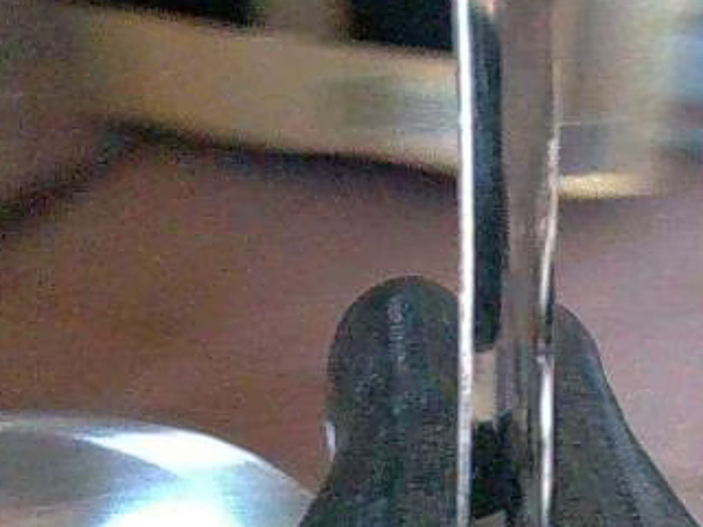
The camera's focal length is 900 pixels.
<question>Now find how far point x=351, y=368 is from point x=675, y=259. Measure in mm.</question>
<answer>260 mm</answer>
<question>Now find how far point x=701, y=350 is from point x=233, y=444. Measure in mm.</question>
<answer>152 mm</answer>
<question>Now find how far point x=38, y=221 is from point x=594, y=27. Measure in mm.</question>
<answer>209 mm</answer>
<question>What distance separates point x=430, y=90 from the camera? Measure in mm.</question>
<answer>305 mm</answer>
